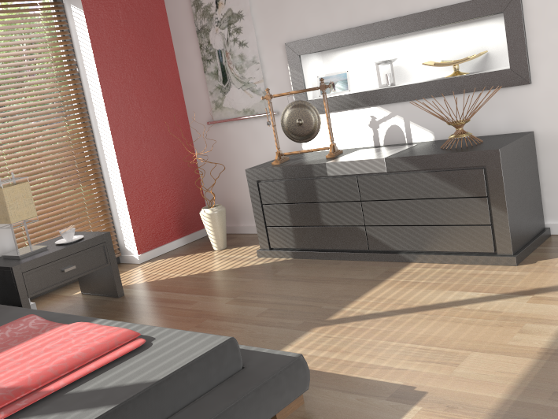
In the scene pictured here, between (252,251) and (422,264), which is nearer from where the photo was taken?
(422,264)

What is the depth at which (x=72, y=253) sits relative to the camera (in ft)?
13.4

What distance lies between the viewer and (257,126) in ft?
17.0

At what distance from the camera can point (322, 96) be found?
4.85 metres

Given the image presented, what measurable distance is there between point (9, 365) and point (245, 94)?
316 centimetres

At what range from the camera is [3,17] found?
4.54 metres

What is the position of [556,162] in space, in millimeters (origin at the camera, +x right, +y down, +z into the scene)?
(1531, -259, 3965)

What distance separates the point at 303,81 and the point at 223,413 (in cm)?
305

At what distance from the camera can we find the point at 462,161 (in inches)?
145

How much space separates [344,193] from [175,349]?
6.53 feet

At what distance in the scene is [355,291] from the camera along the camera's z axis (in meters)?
3.69

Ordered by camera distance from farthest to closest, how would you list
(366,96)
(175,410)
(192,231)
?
(192,231) → (366,96) → (175,410)

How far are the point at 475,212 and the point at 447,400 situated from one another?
1524 mm

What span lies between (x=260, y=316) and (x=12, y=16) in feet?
8.91

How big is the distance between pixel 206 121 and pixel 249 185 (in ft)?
3.54

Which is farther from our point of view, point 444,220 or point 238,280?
point 238,280

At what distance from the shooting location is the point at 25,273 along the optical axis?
12.6 feet

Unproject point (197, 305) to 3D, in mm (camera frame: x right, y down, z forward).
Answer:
(-462, 544, 3916)

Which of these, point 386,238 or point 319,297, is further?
point 386,238

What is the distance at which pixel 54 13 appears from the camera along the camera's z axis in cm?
485

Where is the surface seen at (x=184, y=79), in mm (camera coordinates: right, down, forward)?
(-753, -1032, 5522)

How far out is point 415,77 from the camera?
4.61 m

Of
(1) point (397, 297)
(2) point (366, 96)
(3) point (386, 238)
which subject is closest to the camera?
(1) point (397, 297)
